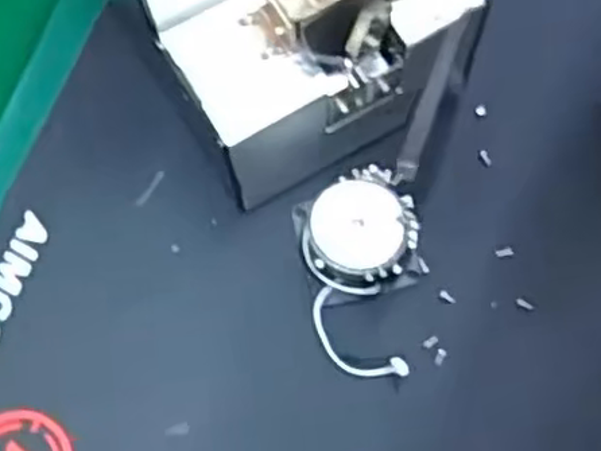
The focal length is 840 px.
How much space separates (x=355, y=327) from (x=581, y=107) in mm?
160

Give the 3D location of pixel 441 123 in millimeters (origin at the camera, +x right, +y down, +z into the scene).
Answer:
(69, -50, 412)

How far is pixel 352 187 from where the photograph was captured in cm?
37.9

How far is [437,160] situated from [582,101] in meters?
0.08

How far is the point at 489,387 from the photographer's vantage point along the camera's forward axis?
1.215 feet

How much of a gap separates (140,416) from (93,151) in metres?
0.13

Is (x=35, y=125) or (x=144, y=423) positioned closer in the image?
(x=144, y=423)

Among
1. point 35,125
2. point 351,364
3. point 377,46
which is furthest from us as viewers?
point 35,125

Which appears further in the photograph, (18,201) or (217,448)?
(18,201)

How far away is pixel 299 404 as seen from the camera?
14.65 inches

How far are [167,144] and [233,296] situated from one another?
0.09 metres

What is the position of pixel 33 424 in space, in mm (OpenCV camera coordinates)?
(-119, 89, 372)

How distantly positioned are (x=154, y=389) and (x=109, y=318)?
40 millimetres

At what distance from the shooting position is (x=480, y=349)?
0.38 m

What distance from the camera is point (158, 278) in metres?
0.39

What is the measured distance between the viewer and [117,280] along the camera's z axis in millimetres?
394

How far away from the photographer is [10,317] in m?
0.39

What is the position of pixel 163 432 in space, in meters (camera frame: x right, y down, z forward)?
(-0.061, 0.092, 0.371)

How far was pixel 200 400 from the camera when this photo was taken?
374mm

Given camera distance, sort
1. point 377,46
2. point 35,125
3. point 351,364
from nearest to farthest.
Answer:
point 377,46
point 351,364
point 35,125

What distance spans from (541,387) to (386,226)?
0.328 feet

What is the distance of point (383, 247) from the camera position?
365 mm
